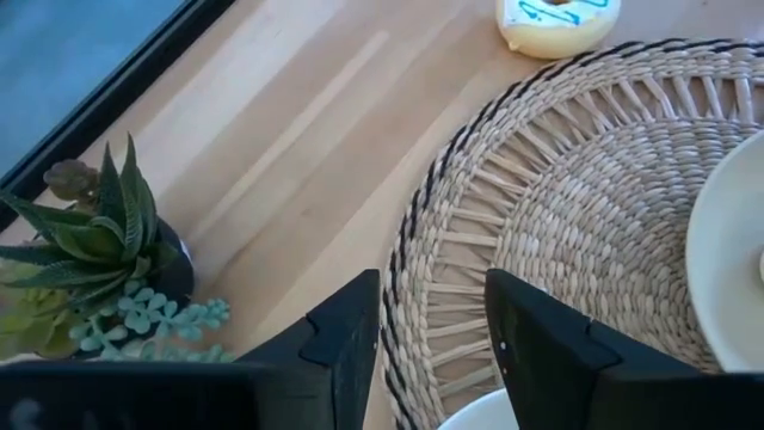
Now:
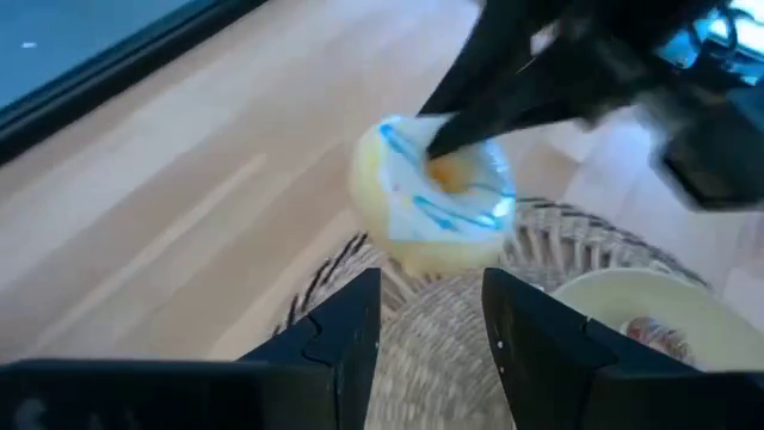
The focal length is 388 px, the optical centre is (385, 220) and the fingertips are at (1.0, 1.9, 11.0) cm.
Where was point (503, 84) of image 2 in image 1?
out of view
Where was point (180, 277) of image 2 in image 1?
[325, 148]
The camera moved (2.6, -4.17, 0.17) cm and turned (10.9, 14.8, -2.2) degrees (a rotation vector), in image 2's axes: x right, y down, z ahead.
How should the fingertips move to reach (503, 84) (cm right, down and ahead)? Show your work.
Same point in image 1: out of view, so can't triangulate
Depth by eye ≈ 15.9 cm
Right of the camera = (x - centre x) × depth / focal length = (503 - 385) × 15.9 / 388 = 4.8 cm
Down from the camera = (y - centre y) × depth / focal length = (84 - 220) × 15.9 / 388 = -5.6 cm
From the fingertips = (right, down, depth) - fingertips = (4.8, -5.6, 15.9) - (1.0, 1.9, 11.0) = (3.8, -7.5, 4.9) cm
Between the fingers? no
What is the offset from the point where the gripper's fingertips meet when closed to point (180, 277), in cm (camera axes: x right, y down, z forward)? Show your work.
Same point in image 1: (325, 148)
Lens distortion: small
Corrected for the turn = (325, 148) rotated by (-10.9, -14.8, 2.2) degrees = (219, 216)
Parallax in y = 216 - 277 = -61 px
Pixels from centre = 216 - 220 = -4 px
Depth = (focal length × move down - pixels from centre × move ahead) / parallax = (388 × (-4.17) - (-4) × 0.17) / (-61) = (-1617.96 - (-0.68)) / (-61) = -1617.28 / (-61) = 26.5 cm
Right of the camera ≈ -14.1 cm
Down from the camera ≈ 4.0 cm
From the fingertips = (right, down, depth) - fingertips = (-14.1, 4.0, 26.5) - (1.0, 1.9, 11.0) = (-15.1, 2.1, 15.5) cm
Between the fingers? no
